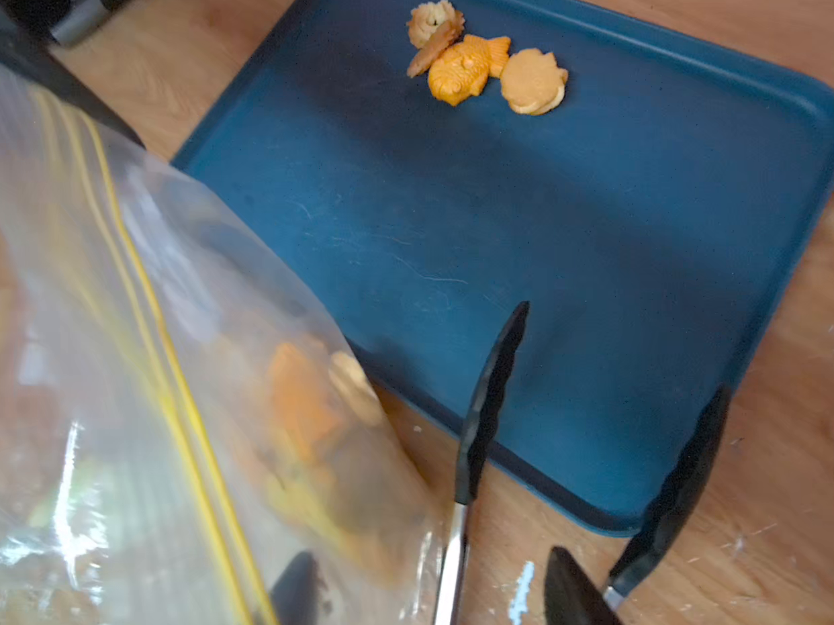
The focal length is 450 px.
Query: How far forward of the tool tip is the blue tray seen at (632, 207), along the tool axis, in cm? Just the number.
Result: 20.5
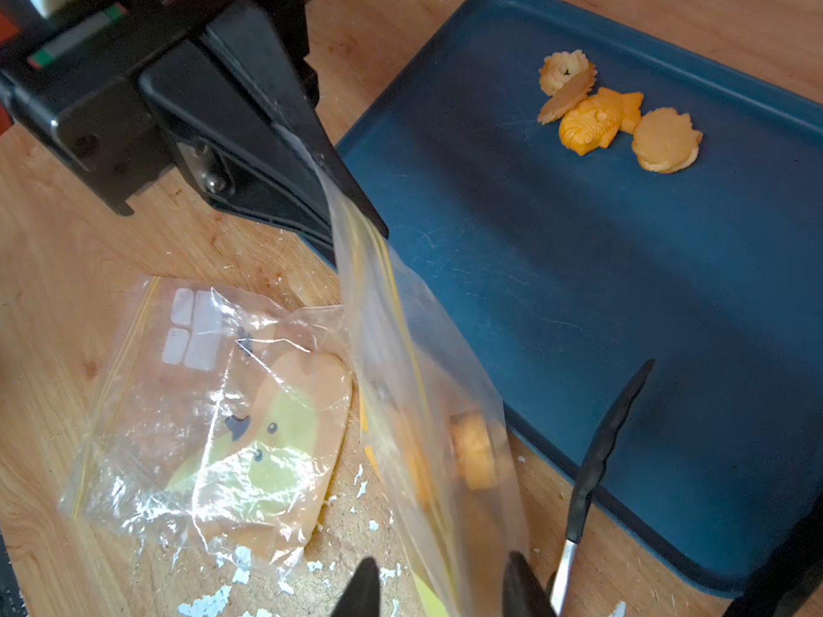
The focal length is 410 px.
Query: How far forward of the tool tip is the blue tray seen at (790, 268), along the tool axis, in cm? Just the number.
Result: 17.6
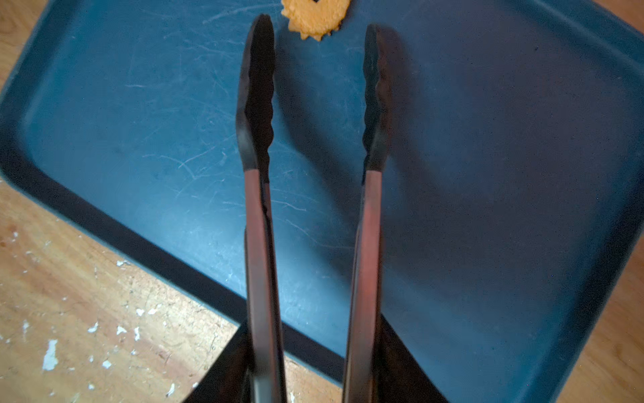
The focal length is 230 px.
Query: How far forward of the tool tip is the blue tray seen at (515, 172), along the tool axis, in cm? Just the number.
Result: 8.0
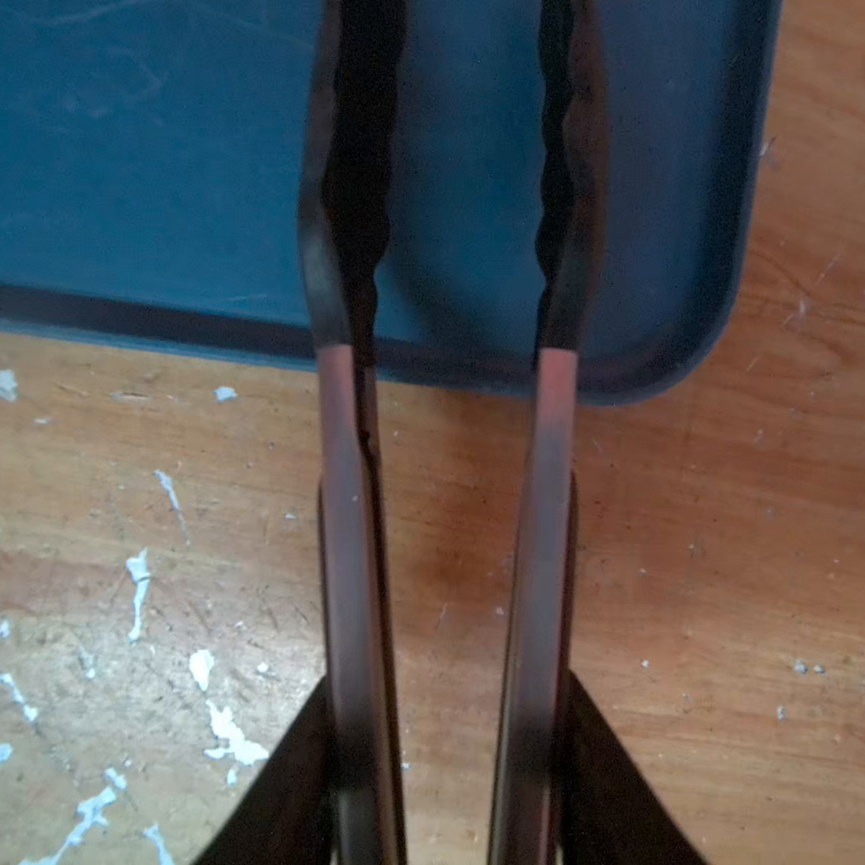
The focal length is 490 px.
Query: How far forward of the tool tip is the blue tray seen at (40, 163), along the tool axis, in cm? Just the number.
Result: 6.1
